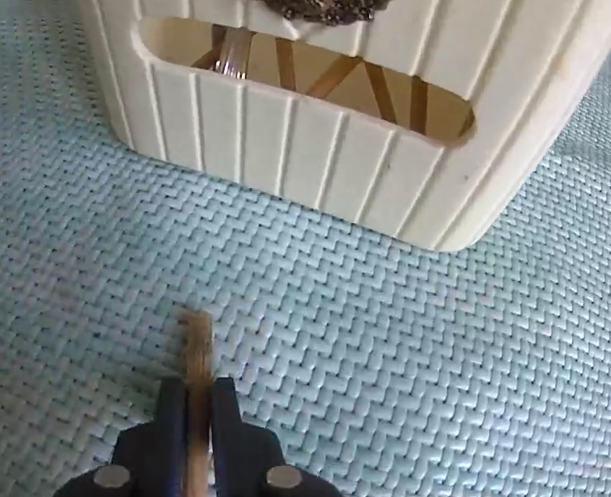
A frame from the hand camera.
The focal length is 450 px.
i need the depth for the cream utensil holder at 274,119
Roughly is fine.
Approximately 5 inches.
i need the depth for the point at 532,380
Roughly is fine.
Approximately 6 inches.
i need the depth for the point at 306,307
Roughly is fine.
Approximately 5 inches.
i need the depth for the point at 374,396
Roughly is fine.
Approximately 5 inches.
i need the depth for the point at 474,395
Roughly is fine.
Approximately 5 inches.
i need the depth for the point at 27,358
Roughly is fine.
Approximately 5 inches.
